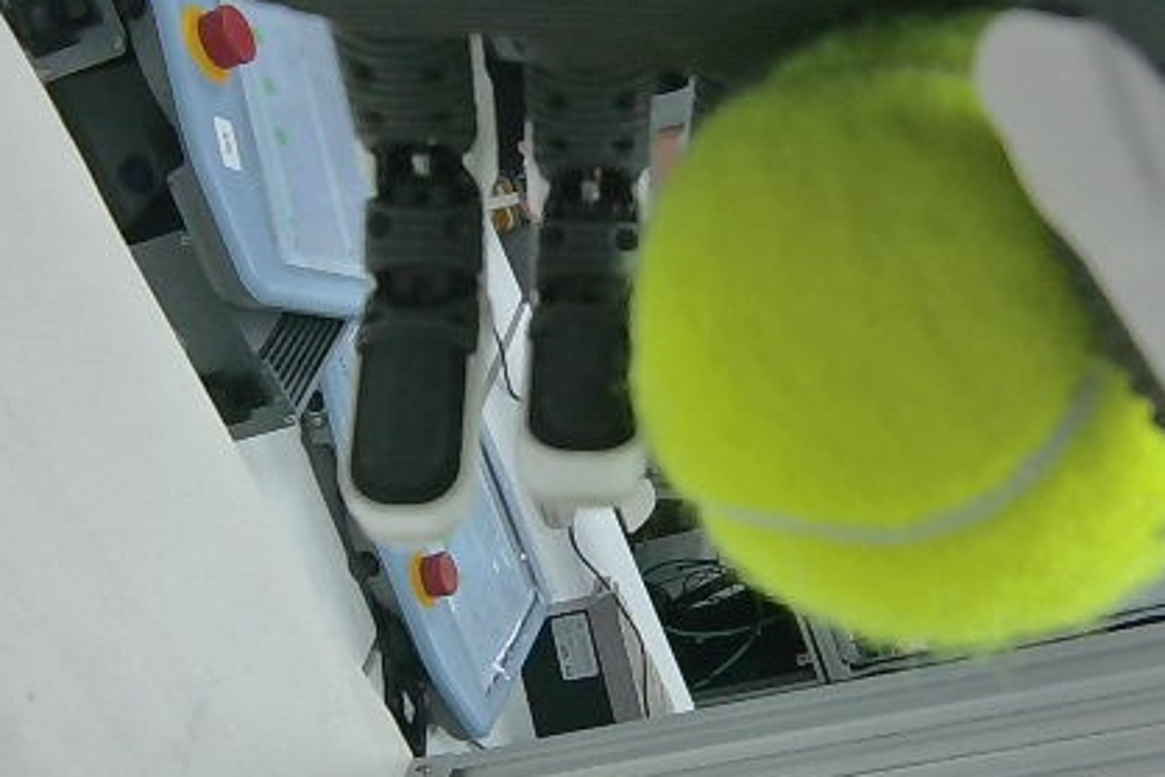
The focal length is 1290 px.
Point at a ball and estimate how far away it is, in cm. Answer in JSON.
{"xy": [901, 430], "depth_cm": 10.0}
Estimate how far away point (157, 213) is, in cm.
62.4
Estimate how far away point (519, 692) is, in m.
1.030
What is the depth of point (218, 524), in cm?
55.4
